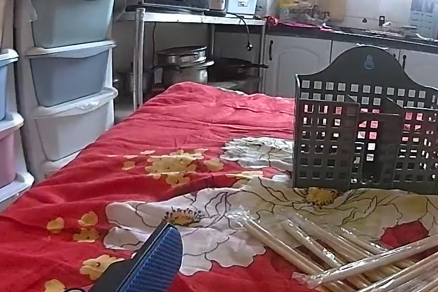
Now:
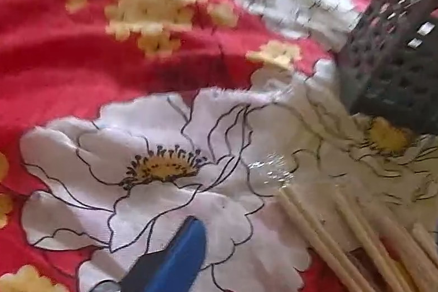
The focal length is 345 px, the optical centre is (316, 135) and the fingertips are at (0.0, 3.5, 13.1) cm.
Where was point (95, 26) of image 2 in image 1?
[141, 174]
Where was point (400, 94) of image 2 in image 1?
[319, 170]
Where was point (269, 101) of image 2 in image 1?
[239, 190]
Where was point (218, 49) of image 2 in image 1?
[210, 177]
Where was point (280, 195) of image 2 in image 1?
[247, 226]
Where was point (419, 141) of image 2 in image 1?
[345, 193]
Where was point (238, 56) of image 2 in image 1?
[221, 176]
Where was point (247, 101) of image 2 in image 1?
[226, 190]
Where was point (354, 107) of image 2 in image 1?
[294, 186]
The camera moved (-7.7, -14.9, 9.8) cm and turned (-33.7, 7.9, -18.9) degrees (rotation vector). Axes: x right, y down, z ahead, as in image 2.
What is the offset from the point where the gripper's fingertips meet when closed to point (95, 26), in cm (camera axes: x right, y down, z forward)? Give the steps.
Match in image 1: (141, 174)
Lens distortion: too large to triangulate
Depth: about 17.2 cm
Right of the camera: about -13.6 cm
Down from the camera: about -6.7 cm
From the fingertips = (right, down, depth) - fingertips = (-13.6, -6.7, 17.2) - (0.0, 3.5, 13.1) = (-13.6, -10.2, 4.1) cm
If I closed now, would that point be between the fingertips? no
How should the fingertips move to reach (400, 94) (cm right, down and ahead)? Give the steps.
Match in image 1: (319, 170)
Lens distortion: small
Corrected for the turn = (319, 170) rotated by (33.7, -7.9, 18.9) degrees = (292, -55)
Shift in y = -55 - 94 = -149 px
Pixels from centre = -55 - 135 = -190 px
Depth = (focal length * move down - pixels from centre * move ahead) / shift = (345 * (-14.9) - (-190) * 9.8) / (-149) = (-5140.5 - (-1862)) / (-149) = -3278.5 / (-149) = 22.0 cm
Right of the camera: about 5.5 cm
Down from the camera: about -2.7 cm
From the fingertips = (right, down, depth) - fingertips = (5.5, -2.7, 22.0) - (0.0, 3.5, 13.1) = (5.5, -6.2, 8.9) cm
If I closed now, would that point be between the fingertips? no
